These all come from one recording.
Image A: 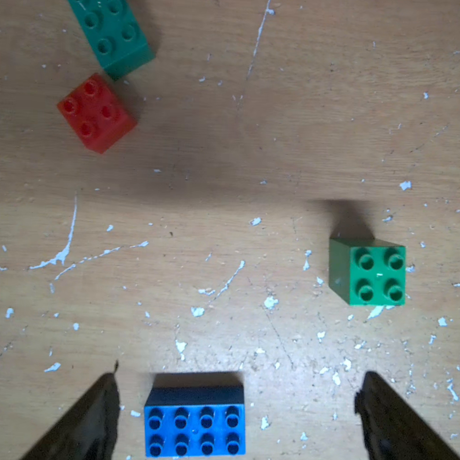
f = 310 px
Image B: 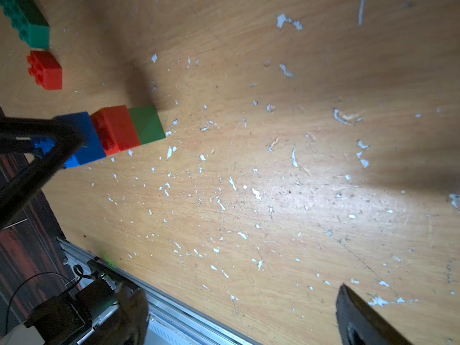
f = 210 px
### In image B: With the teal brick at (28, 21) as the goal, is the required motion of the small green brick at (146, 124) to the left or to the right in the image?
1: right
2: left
2

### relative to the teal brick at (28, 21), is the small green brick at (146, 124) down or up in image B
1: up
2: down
2

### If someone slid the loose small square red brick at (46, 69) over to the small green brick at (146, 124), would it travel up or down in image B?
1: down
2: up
1

